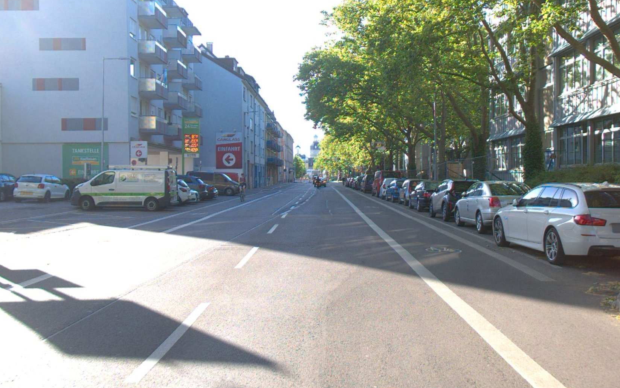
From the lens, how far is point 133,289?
873 centimetres

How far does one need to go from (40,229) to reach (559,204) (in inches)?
647

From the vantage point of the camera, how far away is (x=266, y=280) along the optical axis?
9.44 m

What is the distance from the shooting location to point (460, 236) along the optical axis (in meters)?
16.1

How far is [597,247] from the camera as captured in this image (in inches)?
399

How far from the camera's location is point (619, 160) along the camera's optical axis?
22314mm

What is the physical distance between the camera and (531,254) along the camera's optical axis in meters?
12.3

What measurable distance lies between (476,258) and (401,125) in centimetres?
5283

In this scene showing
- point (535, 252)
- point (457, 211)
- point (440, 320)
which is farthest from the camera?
point (457, 211)

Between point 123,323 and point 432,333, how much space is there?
131 inches

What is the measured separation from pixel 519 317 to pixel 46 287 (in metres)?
6.77

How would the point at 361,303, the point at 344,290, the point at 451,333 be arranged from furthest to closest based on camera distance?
the point at 344,290 → the point at 361,303 → the point at 451,333

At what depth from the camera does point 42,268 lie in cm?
1139

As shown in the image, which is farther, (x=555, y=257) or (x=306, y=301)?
(x=555, y=257)

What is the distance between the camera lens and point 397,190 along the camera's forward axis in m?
37.9

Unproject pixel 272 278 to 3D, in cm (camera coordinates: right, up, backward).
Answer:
(-58, -125, -955)

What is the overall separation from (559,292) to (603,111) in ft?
71.1

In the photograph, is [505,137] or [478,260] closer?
[478,260]

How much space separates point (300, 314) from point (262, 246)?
6715 mm

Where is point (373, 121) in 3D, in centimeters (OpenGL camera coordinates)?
(673, 727, -6367)

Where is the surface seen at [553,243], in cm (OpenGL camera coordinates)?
(463, -89, -1141)

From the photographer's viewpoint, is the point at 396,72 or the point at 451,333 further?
the point at 396,72

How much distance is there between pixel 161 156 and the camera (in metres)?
61.0
